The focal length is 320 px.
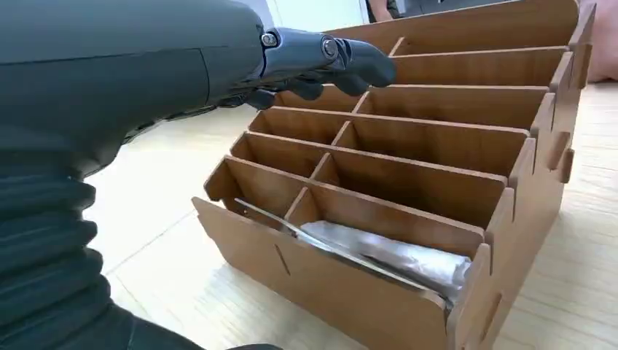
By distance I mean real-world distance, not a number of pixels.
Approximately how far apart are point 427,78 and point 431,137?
5.1 centimetres

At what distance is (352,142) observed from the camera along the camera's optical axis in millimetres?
195

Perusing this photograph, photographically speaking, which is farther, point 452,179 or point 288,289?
point 288,289

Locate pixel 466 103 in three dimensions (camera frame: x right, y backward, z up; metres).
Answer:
(0.080, -0.159, 0.037)

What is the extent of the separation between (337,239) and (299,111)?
10.1 cm

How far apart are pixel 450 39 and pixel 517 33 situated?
0.04 metres

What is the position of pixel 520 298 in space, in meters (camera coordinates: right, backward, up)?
(0.113, -0.167, -0.065)

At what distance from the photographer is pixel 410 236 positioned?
0.466 feet

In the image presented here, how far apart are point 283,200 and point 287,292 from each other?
2.35 inches

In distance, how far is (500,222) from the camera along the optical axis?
113 millimetres

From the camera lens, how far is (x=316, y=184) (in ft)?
0.57

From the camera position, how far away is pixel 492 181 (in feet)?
0.41

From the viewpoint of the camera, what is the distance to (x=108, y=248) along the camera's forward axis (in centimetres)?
34.2

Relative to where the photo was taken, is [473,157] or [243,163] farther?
[243,163]

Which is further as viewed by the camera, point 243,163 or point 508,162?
point 243,163

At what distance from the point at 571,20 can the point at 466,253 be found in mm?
128

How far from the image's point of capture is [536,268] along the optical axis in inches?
7.04

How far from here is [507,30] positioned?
0.566 feet

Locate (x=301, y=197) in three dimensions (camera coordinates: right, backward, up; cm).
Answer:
(-0.4, -17.9, -1.2)

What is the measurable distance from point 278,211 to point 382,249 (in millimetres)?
100

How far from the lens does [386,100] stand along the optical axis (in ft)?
0.63
